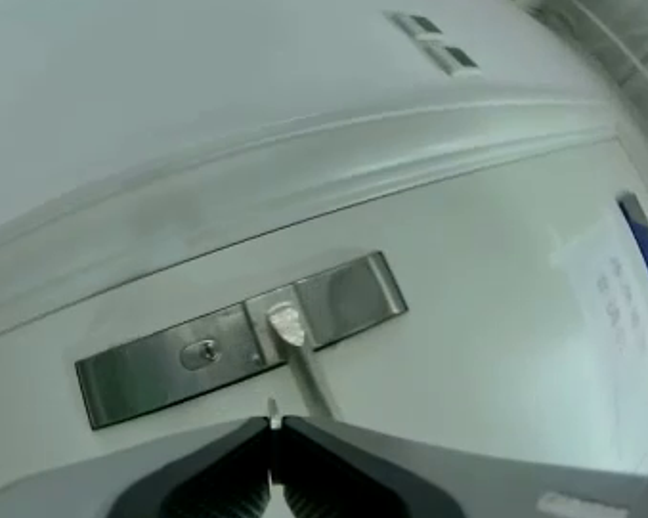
### Checking: how far is the door lock near (163, 366) from my camera right now (cm)? Number only.
21.1

### Give me the range from the camera to the surface at (276, 79). (Unit: cm) Number only.
35.3

### Please tell me the depth of the surface at (371, 272) as seen from the camera. (Unit: cm) Number only.
28.6

### Check whether the distance from the camera to the surface at (488, 419) exceeds 60 centimetres. Return a boolean.
false

### Is the surface at (151, 245) farther from the camera than the surface at (341, 180)? Return a boolean.
false

### Give me the depth of the surface at (180, 171). (Unit: cm) Number only.
26.6

### Camera distance of the surface at (157, 167) (cm)? Number only.
26.2

